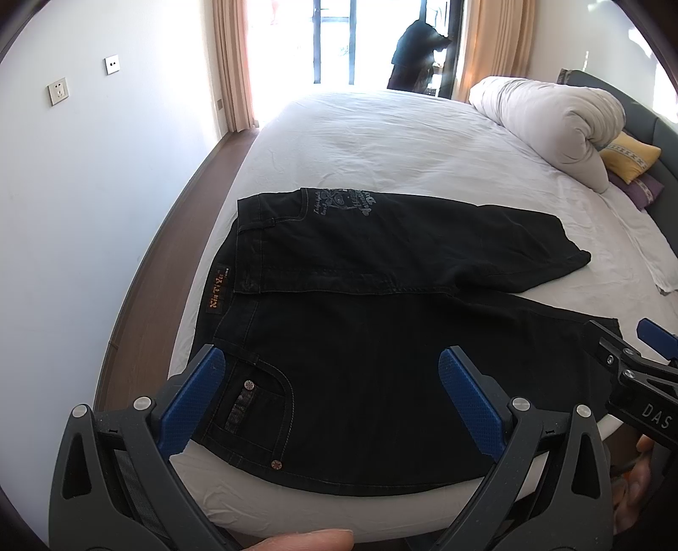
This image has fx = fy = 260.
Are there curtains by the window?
Yes, there are curtains on both sides of the window.
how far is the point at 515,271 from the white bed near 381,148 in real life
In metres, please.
0.458 metres
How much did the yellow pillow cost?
I can't tell the yellow pillow's price from the photo.
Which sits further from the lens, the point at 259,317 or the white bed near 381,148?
the white bed near 381,148
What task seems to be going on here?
Someone seems to be using a gripper to fold or lay out a black garment on the bed.
